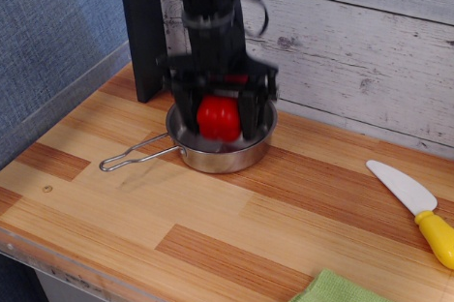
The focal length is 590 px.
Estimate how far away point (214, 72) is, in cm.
46.5
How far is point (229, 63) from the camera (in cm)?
46.6
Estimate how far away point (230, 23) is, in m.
0.454
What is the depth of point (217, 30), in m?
0.438
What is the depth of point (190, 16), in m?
0.437
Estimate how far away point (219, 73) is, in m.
0.465
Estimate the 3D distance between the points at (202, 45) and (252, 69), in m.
0.043
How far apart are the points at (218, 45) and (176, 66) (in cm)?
4.8
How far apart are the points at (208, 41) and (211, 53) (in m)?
0.011
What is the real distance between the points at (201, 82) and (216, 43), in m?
0.051
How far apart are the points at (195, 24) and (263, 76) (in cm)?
6.6
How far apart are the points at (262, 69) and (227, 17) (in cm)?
5.1
